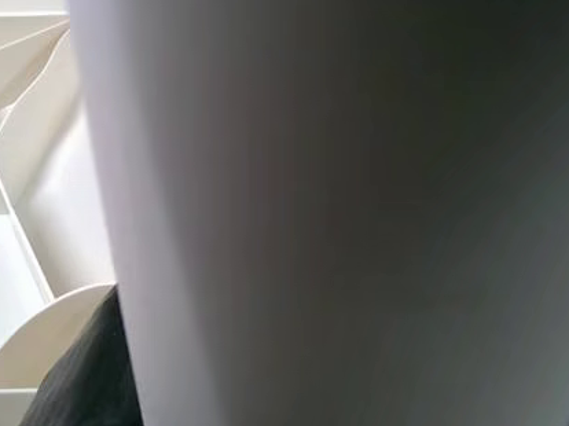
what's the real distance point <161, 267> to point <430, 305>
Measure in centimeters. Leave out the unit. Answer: 3
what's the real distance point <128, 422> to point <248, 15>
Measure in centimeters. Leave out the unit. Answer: 5
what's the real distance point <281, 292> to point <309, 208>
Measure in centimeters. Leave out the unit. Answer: 1
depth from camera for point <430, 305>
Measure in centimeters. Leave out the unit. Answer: 5
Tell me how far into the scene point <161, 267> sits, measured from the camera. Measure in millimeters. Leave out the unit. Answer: 59
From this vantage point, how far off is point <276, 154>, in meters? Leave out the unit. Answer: 0.05
